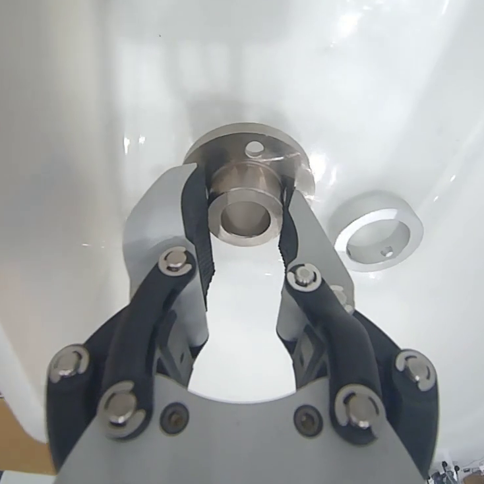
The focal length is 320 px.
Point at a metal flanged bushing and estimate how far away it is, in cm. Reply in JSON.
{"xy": [250, 162], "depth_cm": 13.5}
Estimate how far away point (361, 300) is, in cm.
23.7
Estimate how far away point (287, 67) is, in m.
0.134
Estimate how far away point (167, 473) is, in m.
0.051
